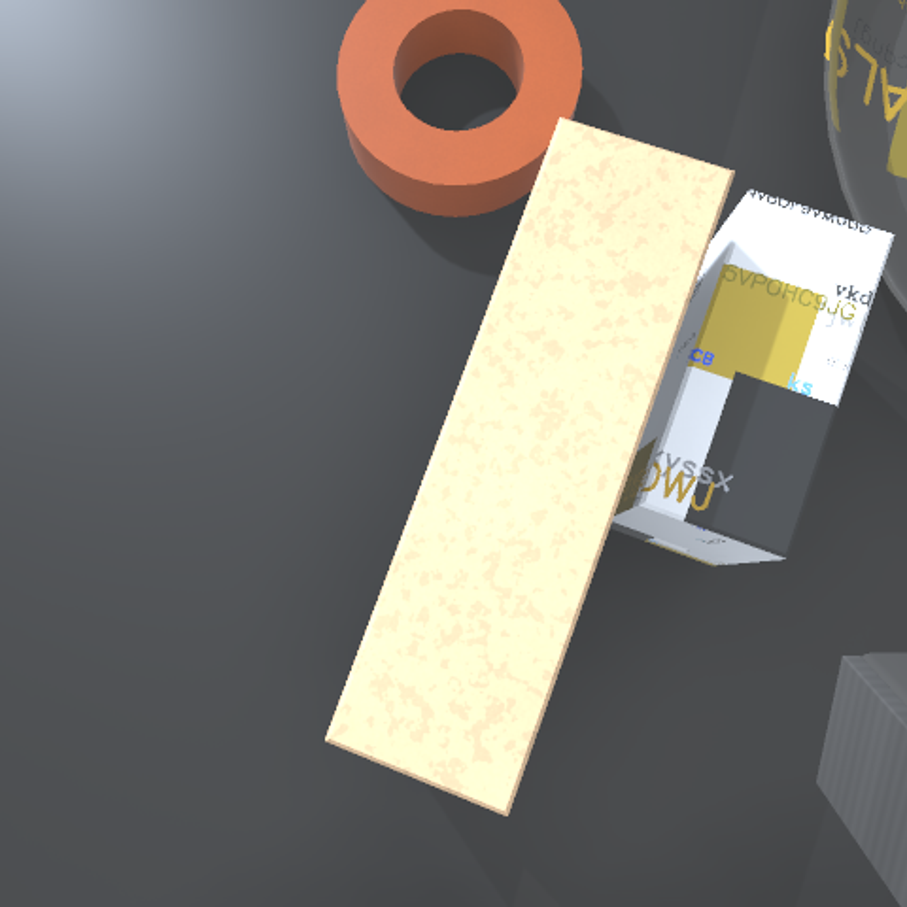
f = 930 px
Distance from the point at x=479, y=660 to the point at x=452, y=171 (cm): 12.3
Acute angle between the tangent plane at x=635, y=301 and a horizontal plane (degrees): 0
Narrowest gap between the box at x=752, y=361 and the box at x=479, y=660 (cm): 0.6
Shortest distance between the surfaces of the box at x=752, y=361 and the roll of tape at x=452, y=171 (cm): 4.4
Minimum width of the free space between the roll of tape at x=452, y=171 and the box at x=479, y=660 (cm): 1.5
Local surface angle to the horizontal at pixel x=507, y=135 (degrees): 0
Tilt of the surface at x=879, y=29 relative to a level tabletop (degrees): 34
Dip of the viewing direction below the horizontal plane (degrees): 82
